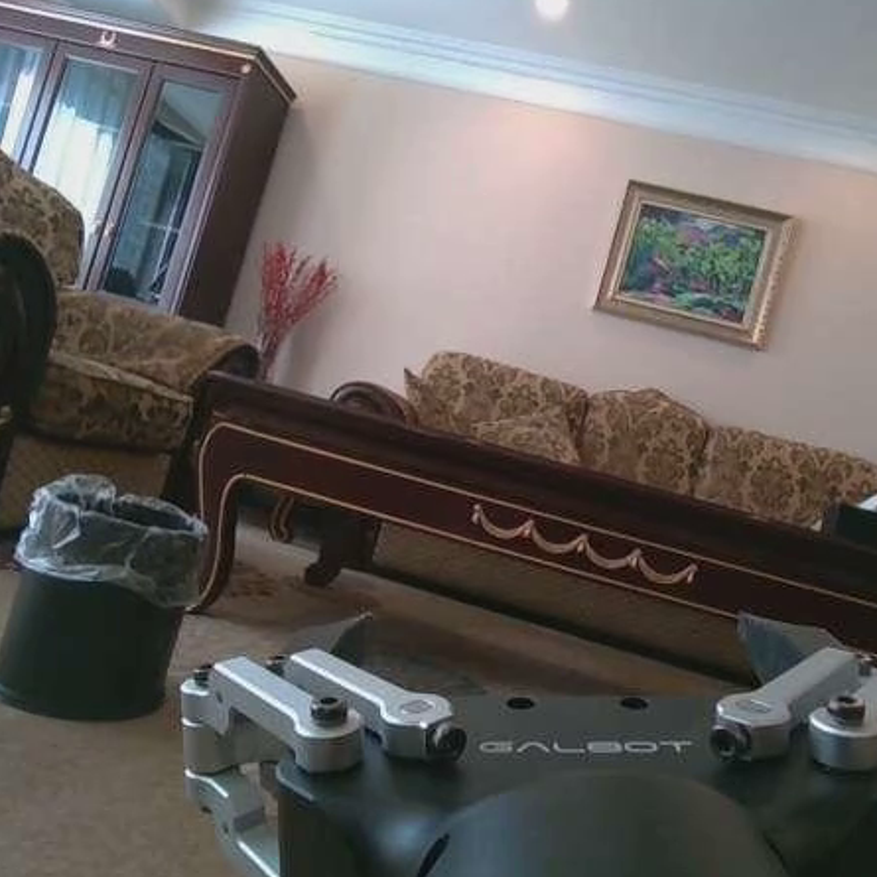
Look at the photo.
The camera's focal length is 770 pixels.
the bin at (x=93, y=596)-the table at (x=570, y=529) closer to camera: bin
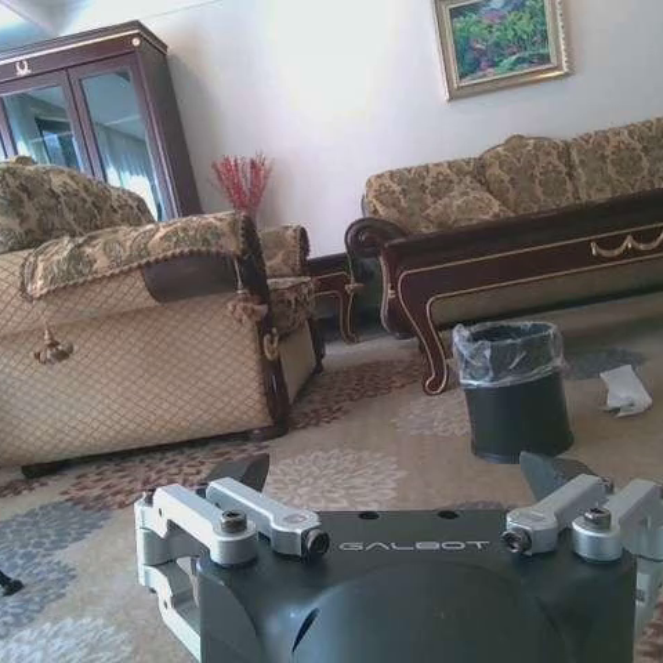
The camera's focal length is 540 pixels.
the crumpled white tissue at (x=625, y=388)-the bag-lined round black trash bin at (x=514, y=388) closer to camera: bag-lined round black trash bin
